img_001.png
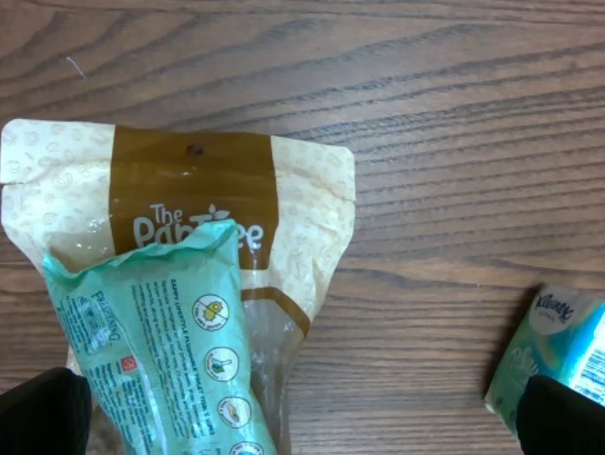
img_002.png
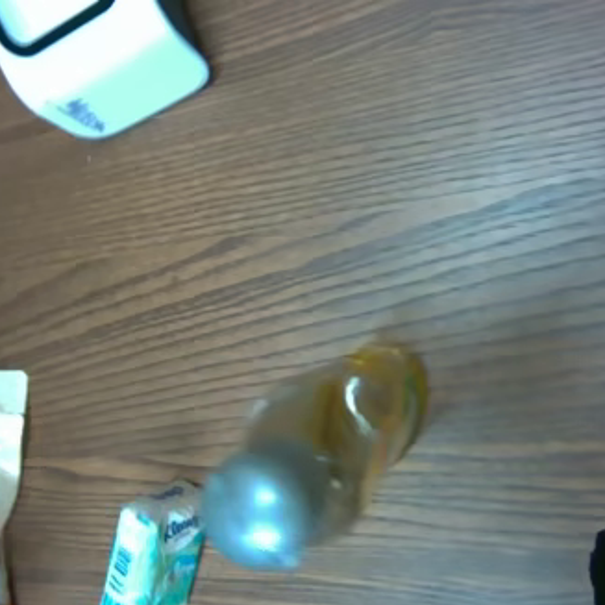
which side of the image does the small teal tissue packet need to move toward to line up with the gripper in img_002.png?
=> right
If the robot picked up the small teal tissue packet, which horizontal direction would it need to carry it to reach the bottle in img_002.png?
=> right
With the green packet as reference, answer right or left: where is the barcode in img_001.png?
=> right
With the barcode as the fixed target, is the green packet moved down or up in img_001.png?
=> down
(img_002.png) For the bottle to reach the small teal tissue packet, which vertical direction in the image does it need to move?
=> down
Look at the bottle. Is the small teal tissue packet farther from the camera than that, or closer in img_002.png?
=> farther
